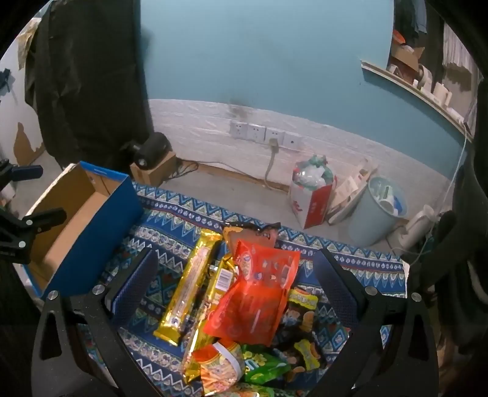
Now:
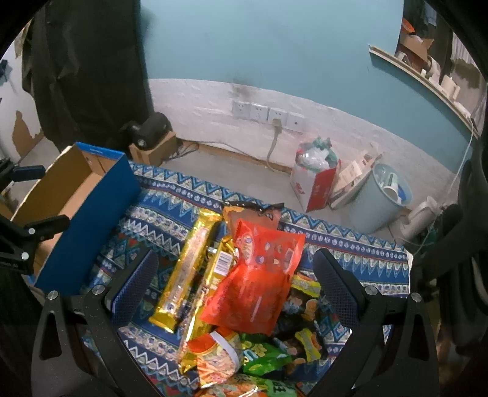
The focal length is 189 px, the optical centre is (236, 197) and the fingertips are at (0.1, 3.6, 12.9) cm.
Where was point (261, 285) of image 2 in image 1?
[260, 300]
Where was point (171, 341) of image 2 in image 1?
[175, 353]
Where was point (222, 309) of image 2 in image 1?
[223, 322]
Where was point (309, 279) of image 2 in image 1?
[306, 293]
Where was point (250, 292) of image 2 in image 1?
[250, 306]
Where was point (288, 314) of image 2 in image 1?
[287, 326]
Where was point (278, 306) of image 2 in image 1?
[276, 318]
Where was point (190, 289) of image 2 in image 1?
[193, 304]
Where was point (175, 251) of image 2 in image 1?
[178, 269]
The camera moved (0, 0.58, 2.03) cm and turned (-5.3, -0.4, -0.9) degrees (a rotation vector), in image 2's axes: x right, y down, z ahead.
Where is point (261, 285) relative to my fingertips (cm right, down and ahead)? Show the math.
In image 1: (260, 300)
Lens distortion: too large to triangulate
Depth by eye ~ 20.6 cm
Right of the camera ~ 3.0 cm
Down from the camera ~ 10.5 cm
From the fingertips = (right, down, depth) - fingertips = (3.0, 10.5, 20.6) - (0.1, 3.6, 12.9) = (2.9, 6.9, 7.7) cm
Between the fingers? no
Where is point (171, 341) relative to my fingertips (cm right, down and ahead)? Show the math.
In image 1: (175, 353)
Lens distortion: too large to triangulate
Depth by eye ~ 21.8 cm
Right of the camera ~ -10.1 cm
Down from the camera ~ 22.5 cm
From the fingertips = (right, down, depth) - fingertips = (-10.1, 22.5, 21.8) - (0.1, 3.6, 12.9) = (-10.2, 18.9, 8.9) cm
Between the fingers? no
